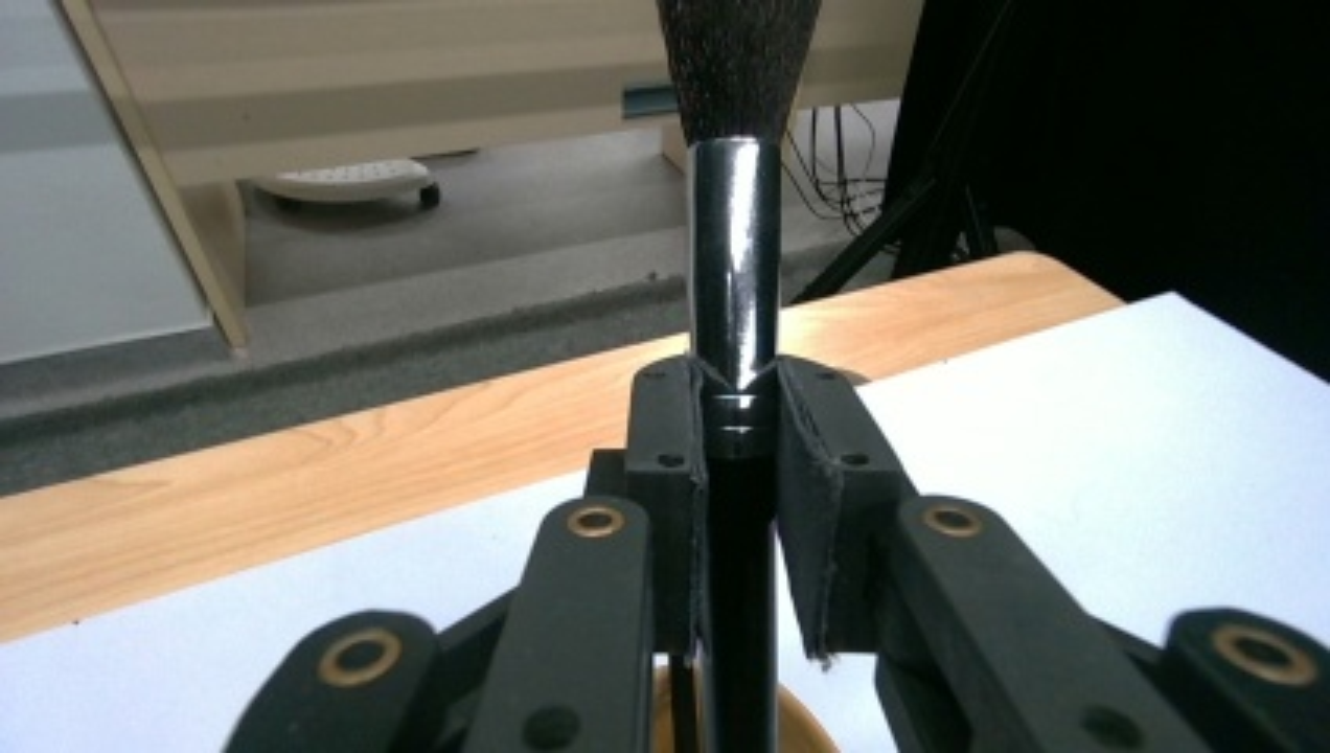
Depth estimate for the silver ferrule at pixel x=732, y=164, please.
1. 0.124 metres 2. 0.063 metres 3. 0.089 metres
3
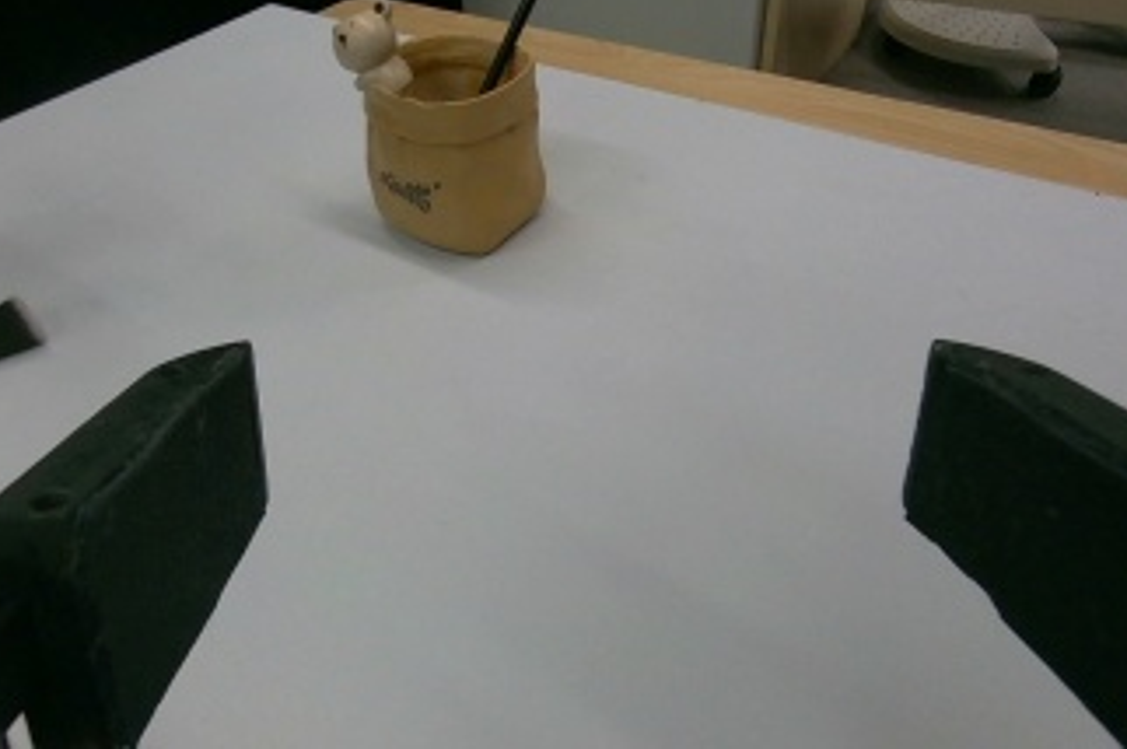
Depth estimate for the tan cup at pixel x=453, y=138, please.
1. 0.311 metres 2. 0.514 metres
1
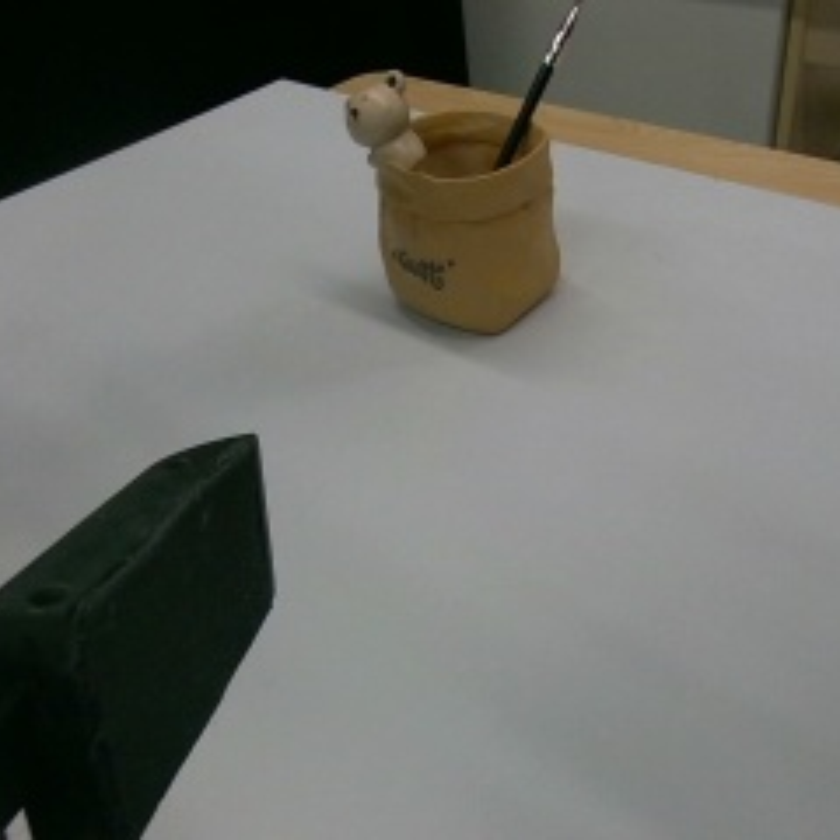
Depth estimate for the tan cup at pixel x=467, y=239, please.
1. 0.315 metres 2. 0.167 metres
1
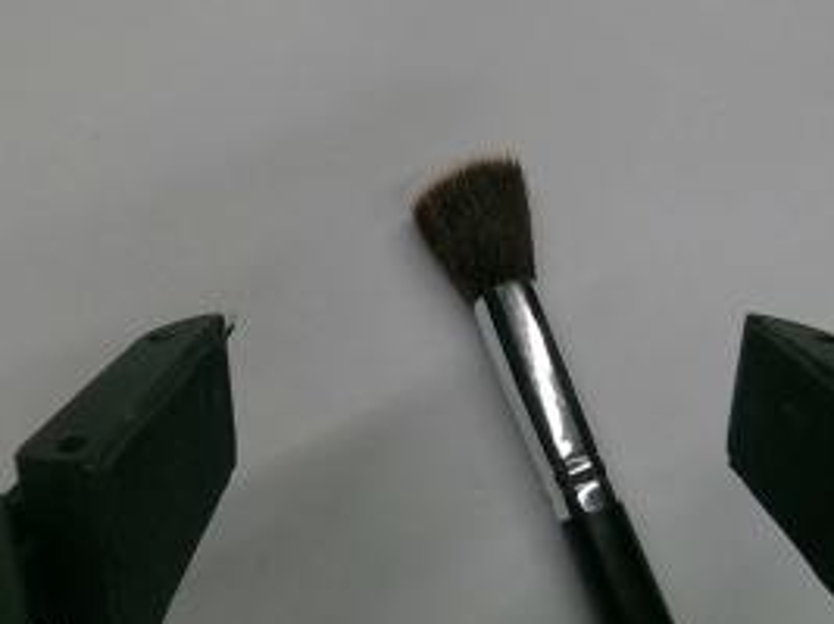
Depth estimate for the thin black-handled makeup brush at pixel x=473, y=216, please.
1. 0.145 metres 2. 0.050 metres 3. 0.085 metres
1
